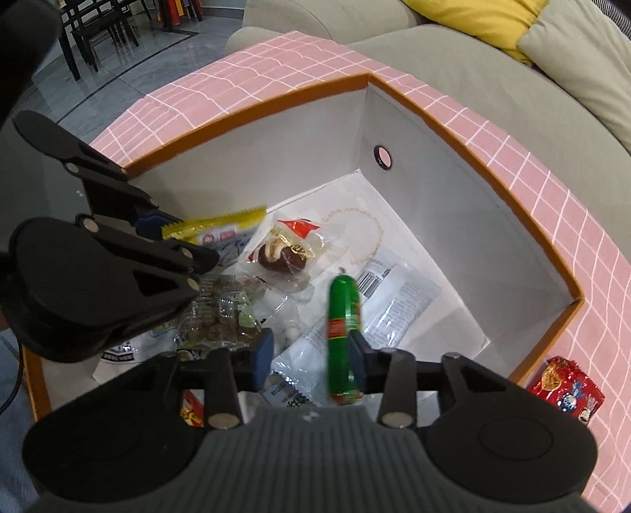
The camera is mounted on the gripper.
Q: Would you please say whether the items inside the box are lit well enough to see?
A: Yes, the items inside the box are lit well enough to see.
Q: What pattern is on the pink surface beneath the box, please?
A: A grid of white lines
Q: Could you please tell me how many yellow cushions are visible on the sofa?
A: There is one yellow cushion visible on the sofa.
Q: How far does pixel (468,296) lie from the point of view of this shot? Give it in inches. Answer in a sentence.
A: Measured from the camera, pixel (468,296) is 8.5 inches away.
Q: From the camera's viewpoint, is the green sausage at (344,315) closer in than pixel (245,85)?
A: yes
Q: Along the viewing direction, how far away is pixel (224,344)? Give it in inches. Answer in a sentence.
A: The image puts pixel (224,344) at a depth of 7.1 inches.
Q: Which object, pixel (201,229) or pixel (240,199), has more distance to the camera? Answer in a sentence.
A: When pixel (201,229) and pixel (240,199) are compared by camera distance, the farther is pixel (240,199).
